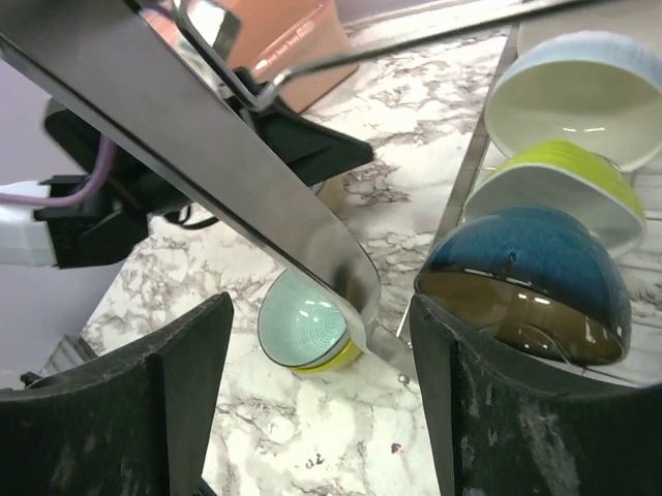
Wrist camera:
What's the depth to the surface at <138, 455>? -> 8.1cm
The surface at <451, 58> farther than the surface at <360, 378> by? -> 14.2cm
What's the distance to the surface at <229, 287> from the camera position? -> 57.3cm
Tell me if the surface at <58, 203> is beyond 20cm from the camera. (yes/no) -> Yes
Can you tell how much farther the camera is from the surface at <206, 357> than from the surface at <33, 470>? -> 6.4cm
